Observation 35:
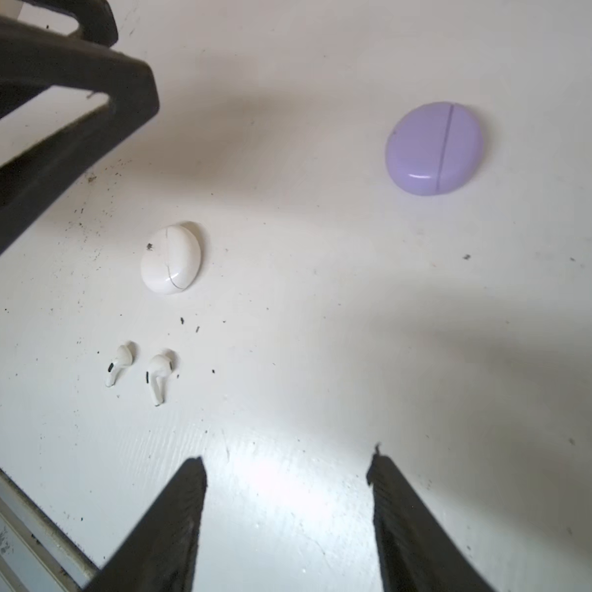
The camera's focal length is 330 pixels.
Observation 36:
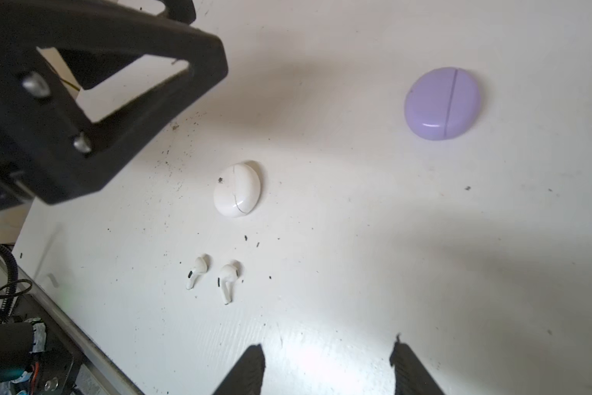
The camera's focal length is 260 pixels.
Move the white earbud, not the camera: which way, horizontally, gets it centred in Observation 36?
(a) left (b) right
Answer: (b) right
